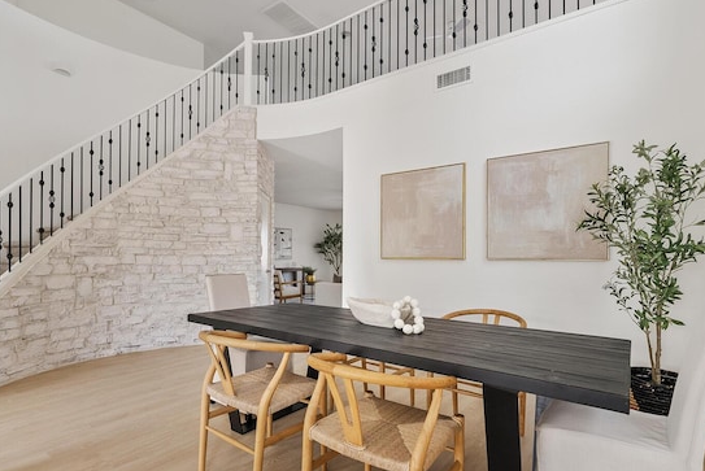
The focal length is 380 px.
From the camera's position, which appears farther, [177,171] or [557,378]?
[177,171]

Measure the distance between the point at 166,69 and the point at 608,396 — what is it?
712 cm

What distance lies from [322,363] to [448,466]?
1.31m

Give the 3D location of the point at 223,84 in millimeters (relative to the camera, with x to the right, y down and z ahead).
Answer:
(-2262, -2623, 6630)

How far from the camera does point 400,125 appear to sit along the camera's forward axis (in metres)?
4.24

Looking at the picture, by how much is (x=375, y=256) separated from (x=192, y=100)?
4.38 metres

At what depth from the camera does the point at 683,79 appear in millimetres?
2918

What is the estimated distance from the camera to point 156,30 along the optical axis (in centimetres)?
673

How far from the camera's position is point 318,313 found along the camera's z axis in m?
2.62

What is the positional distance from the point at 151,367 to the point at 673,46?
5.39 metres

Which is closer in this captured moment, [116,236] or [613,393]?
[613,393]

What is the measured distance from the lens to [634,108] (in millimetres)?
3069

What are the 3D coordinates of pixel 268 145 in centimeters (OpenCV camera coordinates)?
(-125, -130, 552)

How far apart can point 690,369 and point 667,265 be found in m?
1.51

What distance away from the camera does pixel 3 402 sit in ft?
9.47

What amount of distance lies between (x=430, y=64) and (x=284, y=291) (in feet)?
18.8

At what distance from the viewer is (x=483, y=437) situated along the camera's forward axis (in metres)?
2.39

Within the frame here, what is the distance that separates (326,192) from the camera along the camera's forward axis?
8.69 metres

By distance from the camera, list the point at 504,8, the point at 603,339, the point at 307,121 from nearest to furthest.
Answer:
the point at 603,339 → the point at 307,121 → the point at 504,8

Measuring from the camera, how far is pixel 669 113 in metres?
2.95

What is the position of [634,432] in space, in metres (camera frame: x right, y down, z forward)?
(1.06, 0.75, 1.43)

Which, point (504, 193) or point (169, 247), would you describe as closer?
point (504, 193)

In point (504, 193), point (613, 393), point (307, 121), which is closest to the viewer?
point (613, 393)
